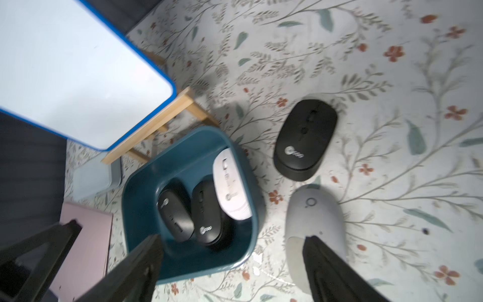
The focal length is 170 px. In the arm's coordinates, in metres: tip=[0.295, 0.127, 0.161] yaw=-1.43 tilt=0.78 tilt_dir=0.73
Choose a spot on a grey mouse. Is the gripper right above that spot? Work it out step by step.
Grey mouse: pixel (313, 209)
Where the gripper would land: (287, 208)
Gap right in the image: about 0.030 m
Gap up in the image: about 0.003 m
Image right, in the arm's axes = (cos(yaw), sin(yaw)) = (cos(-1.43), sin(-1.43)) = (0.140, -0.990)
Image up, in the arm's axes = (-sin(yaw), cos(yaw)) = (0.990, 0.140)
Move = gap right * image right + gap up * image up = 0.030 * (0.140, -0.990) + 0.003 * (0.990, 0.140) = (0.007, -0.029) m
Goal = tip + move = (0.295, 0.127) + (0.007, -0.029) = (0.302, 0.098) m
Length of the move = sqrt(0.007^2 + (-0.029)^2) = 0.030 m
Lined up (within 0.02 m)? 0.030 >= 0.02, so no
